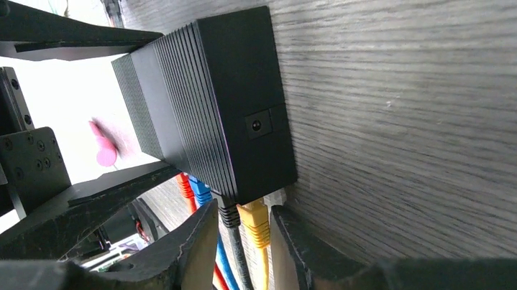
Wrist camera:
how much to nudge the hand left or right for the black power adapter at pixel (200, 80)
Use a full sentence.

With respect to the gripper tips, the lateral displacement of the black power adapter at pixel (200, 80) is 0.5in to the left.

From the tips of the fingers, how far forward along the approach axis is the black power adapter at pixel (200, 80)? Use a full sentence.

The fingertips would draw even with the black power adapter at pixel (200, 80) after a forward move of 0.4in.

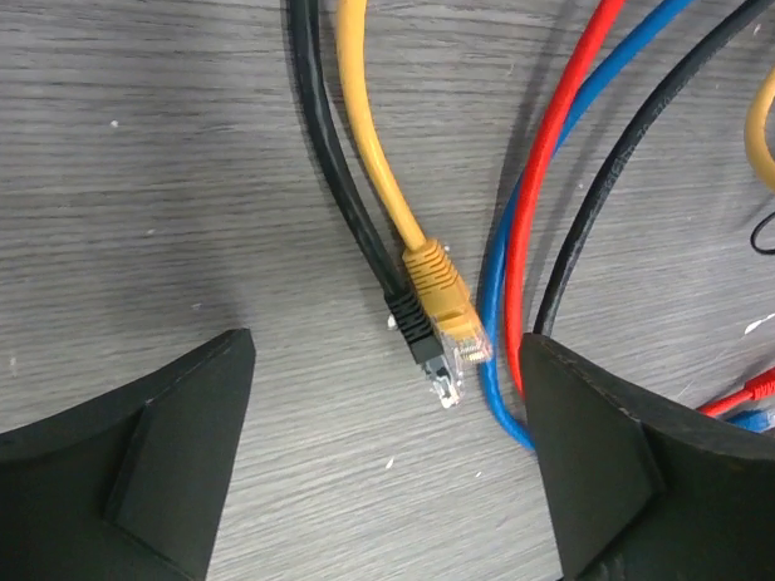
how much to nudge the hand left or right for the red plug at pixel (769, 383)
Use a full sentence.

With respect to the gripper tips, the lateral displacement of the red plug at pixel (769, 383) is 8.6in to the right.

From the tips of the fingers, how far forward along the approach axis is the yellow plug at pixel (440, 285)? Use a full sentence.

The fingertips would draw even with the yellow plug at pixel (440, 285) after a forward move of 0.9in.

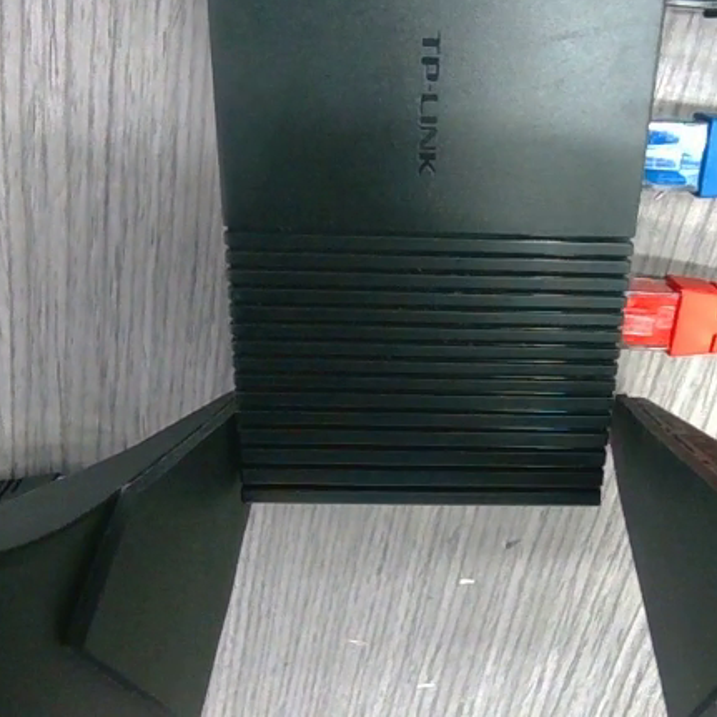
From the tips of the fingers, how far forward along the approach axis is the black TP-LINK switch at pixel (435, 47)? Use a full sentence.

The fingertips would draw even with the black TP-LINK switch at pixel (435, 47) after a forward move of 0.5in.

